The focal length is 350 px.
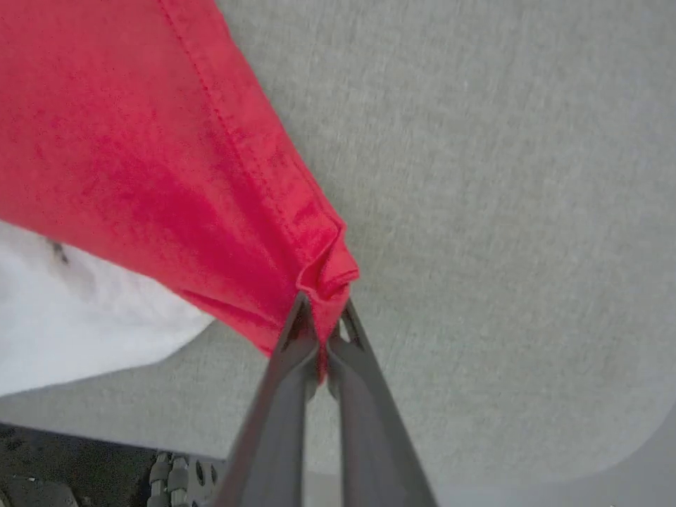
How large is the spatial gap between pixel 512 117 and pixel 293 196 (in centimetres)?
9.2

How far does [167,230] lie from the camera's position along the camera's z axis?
119 mm

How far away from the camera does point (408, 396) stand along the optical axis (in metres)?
0.15

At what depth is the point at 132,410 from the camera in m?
0.14

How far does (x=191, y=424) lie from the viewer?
0.460 ft

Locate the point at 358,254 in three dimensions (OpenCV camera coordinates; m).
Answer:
(0.008, 0.000, 0.134)

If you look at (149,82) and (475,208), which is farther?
(475,208)

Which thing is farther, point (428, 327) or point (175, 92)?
point (428, 327)

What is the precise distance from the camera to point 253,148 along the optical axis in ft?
0.39

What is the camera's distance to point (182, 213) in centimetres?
11.9

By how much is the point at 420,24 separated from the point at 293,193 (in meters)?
0.08

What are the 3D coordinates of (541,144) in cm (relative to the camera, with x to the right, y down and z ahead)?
(8.2, -4.4, 14.3)

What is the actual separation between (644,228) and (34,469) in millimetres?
285

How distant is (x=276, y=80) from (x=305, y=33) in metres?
0.02

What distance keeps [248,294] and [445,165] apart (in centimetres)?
8.8

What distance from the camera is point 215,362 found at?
0.14 m

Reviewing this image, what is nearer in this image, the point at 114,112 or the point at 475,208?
the point at 114,112

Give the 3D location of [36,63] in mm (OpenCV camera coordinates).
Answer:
(-96, -61, 102)

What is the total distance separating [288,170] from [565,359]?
15.2cm

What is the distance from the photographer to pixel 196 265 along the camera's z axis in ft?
0.40

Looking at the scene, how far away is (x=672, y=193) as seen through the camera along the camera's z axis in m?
0.16
